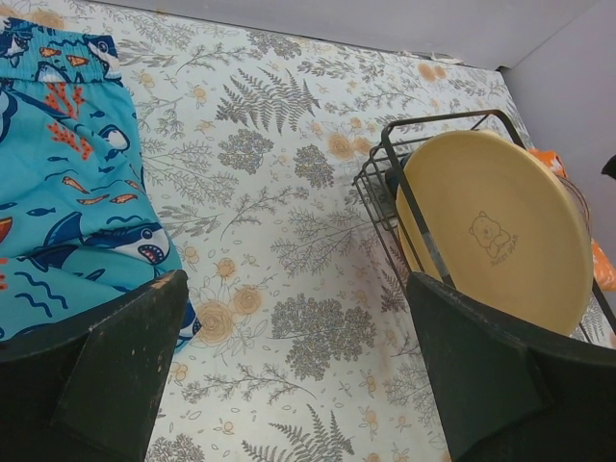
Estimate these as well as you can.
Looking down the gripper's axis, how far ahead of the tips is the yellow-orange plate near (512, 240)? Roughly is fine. ~0.11 m
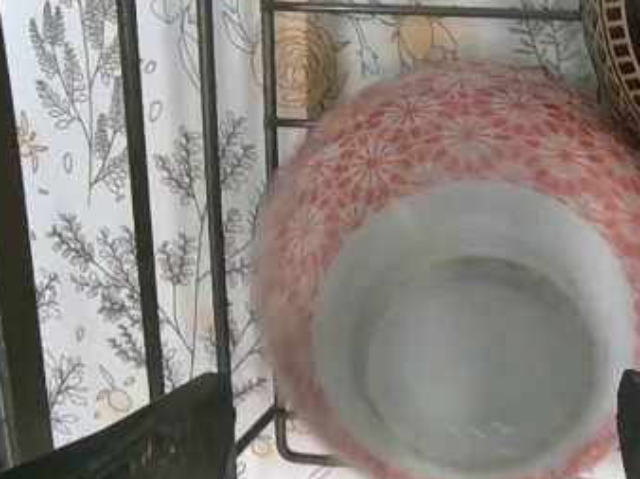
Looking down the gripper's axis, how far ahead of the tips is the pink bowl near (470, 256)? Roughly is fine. ~0.02 m
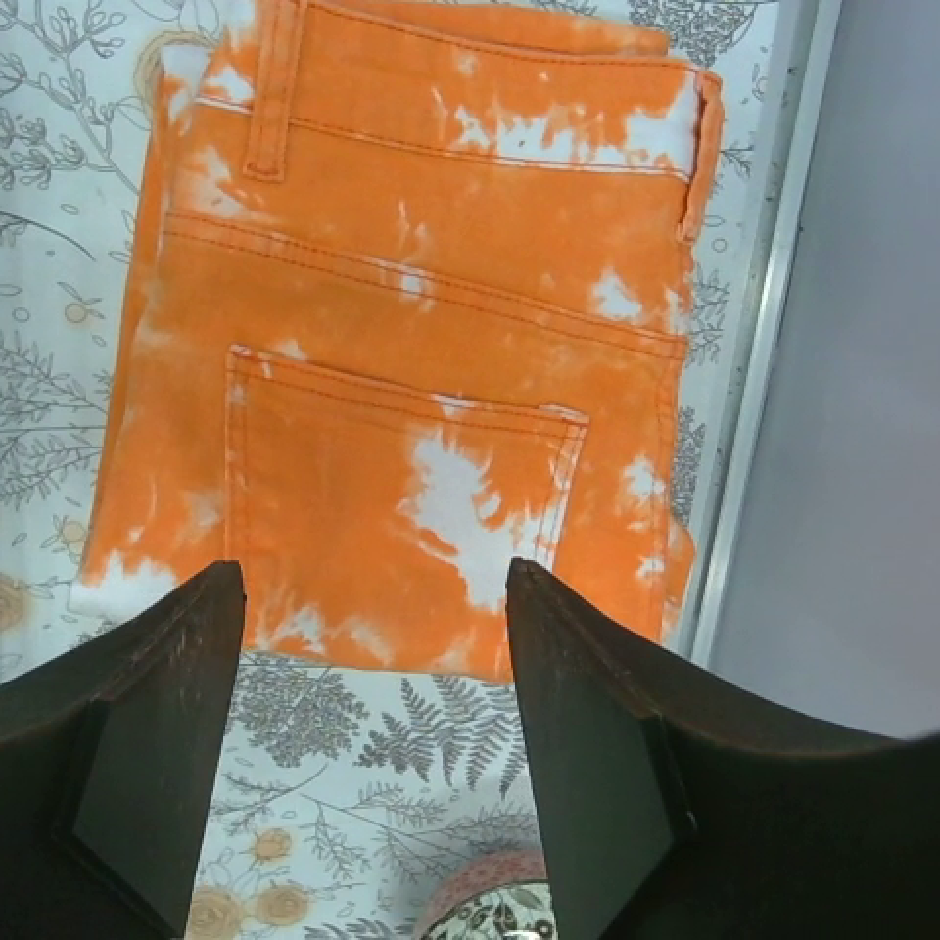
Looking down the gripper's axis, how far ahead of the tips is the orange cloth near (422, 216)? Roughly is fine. ~0.18 m
